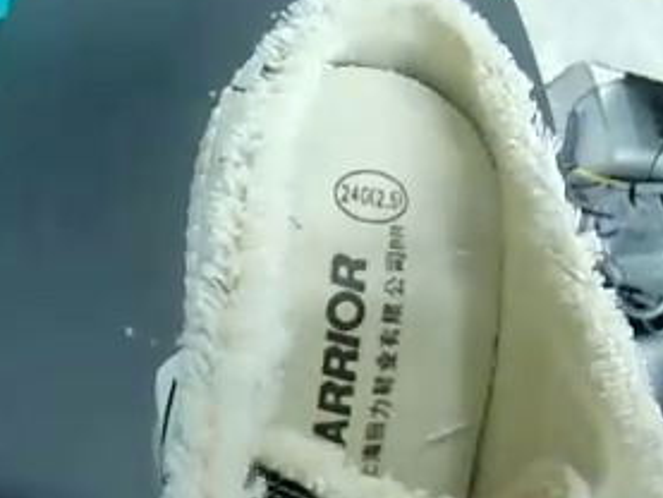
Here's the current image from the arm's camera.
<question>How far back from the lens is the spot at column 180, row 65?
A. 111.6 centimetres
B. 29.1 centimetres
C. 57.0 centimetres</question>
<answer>B</answer>
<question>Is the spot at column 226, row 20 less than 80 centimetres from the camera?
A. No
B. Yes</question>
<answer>B</answer>
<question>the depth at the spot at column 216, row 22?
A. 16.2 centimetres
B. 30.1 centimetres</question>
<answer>B</answer>
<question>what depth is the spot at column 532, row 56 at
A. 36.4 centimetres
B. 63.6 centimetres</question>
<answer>A</answer>
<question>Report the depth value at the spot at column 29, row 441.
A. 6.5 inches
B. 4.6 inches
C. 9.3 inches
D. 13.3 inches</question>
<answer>C</answer>
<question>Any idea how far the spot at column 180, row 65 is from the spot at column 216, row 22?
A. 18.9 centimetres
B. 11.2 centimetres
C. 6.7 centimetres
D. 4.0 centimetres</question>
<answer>D</answer>
